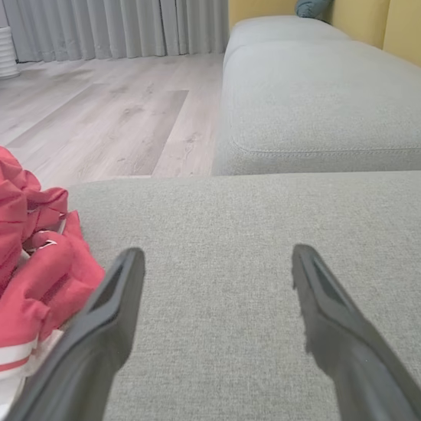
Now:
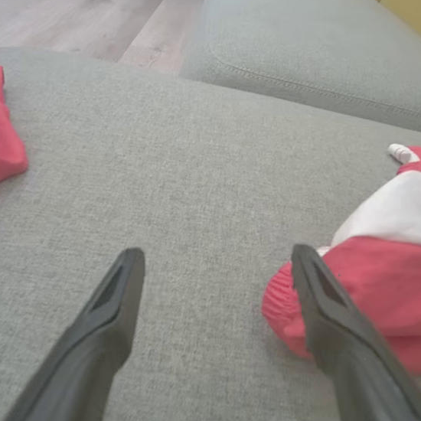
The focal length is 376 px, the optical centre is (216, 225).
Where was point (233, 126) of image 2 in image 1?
[264, 213]
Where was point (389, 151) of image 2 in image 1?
[409, 201]
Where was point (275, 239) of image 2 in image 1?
hidden
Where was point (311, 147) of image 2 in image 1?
[335, 216]
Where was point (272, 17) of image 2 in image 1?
[283, 97]
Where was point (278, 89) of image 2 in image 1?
[301, 161]
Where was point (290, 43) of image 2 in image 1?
[303, 117]
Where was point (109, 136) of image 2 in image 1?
[165, 247]
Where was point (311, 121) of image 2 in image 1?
[333, 190]
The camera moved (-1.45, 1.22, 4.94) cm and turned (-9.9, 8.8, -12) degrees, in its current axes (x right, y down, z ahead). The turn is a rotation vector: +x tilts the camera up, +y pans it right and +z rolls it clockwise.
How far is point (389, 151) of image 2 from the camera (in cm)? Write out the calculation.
Same point in image 1: (409, 201)
Lens distortion: small
Without the rotation = (409, 201) rotated by (9.9, -8.8, 12) degrees = (351, 172)
Disparity in x = 351 - 389 = -38 px
Pixels from centre = 351 - 216 = 135 px
Depth = (focal length * move right - pixels from centre * move ahead) / disparity = (376 * (-1.45) - 135 * 4.94) / (-38) = (-545.2 - 666.9) / (-38) = -1212.1 / (-38) = 31.9 cm
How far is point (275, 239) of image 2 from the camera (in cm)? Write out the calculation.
Same point in image 1: hidden, so can't triangulate
Estimated depth: about 21.0 cm
